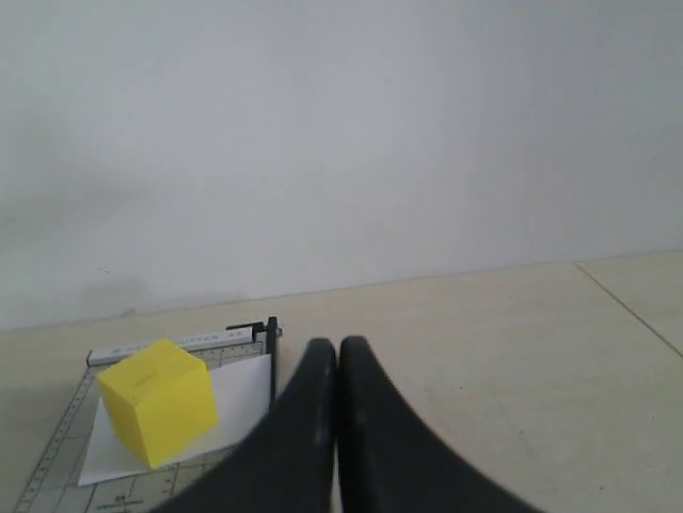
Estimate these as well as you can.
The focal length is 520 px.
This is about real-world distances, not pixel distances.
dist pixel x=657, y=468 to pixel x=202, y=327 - 478 mm.
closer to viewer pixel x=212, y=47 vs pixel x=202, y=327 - Pixel x=212, y=47.
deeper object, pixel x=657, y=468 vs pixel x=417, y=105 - Pixel x=417, y=105.
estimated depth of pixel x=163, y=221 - 635 mm.
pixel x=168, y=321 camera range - 663 mm.
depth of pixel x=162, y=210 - 629 mm.
